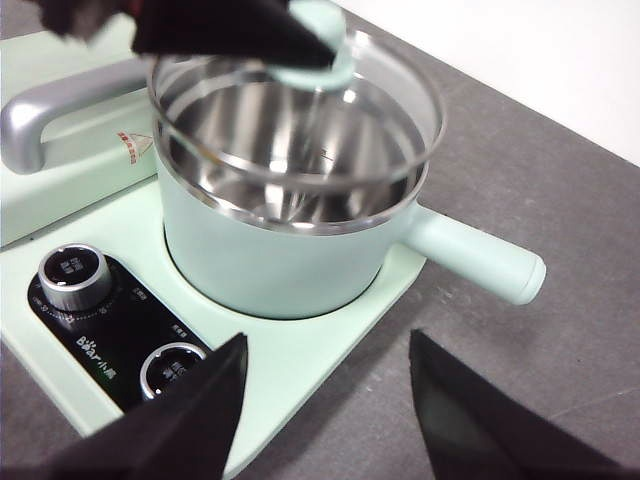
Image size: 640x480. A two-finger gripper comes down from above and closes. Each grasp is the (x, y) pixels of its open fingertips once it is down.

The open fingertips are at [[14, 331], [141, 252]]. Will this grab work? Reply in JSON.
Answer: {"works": false, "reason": "blocked"}

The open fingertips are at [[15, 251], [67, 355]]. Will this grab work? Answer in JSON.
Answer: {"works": false, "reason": "slips"}

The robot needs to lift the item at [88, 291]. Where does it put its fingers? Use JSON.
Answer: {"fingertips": [[74, 231], [81, 348]]}

